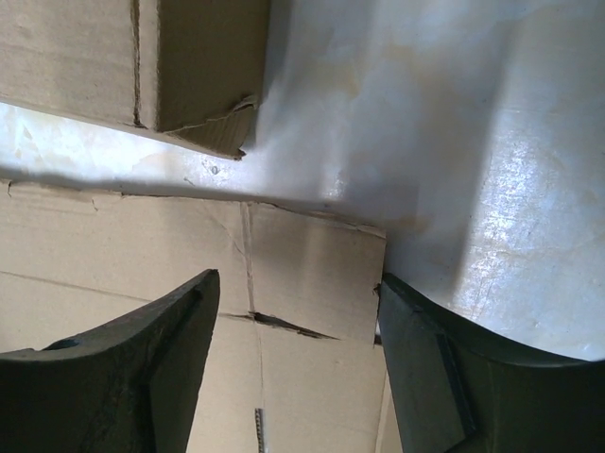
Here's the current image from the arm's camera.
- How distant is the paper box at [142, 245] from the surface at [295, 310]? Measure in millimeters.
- 81 millimeters
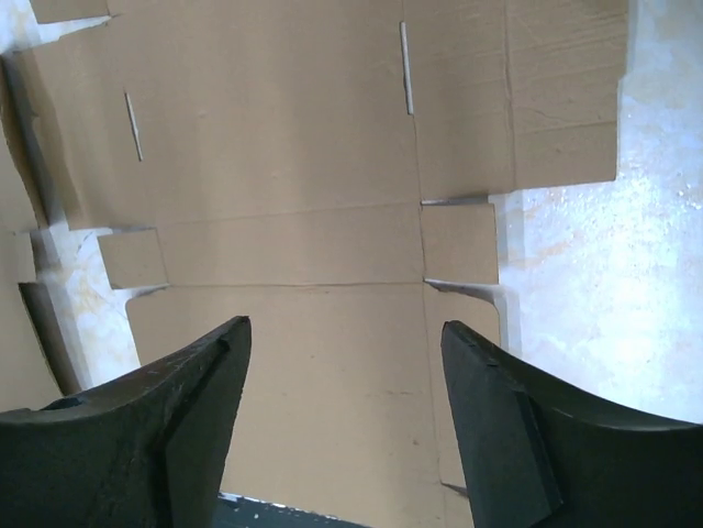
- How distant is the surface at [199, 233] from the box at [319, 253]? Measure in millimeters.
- 121 millimeters
